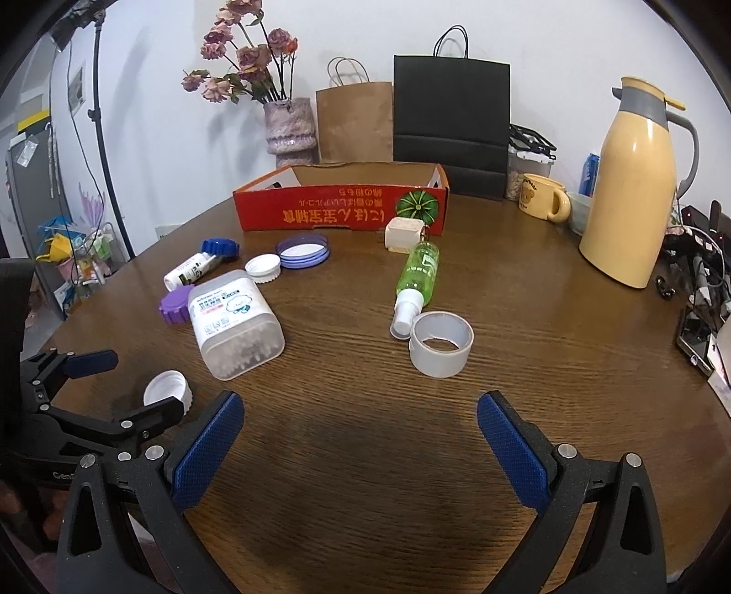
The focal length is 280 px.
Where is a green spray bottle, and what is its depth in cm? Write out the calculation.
Location: (415, 287)
Edges: (396, 286), (432, 294)
Size in the image = √((432 - 396)² + (294 - 286)²) = 37 px
True size ≈ 3.2 cm
Depth = focal length · true size / size in the image = 280 · 3.2 / 37 = 24.2 cm
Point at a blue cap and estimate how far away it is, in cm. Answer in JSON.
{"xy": [219, 246], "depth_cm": 31.7}
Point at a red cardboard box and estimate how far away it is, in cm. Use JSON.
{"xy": [359, 197], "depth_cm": 36.1}
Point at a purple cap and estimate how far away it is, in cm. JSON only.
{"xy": [173, 306], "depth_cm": 24.4}
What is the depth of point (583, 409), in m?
0.15
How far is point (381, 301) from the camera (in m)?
0.26
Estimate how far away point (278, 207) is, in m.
0.39
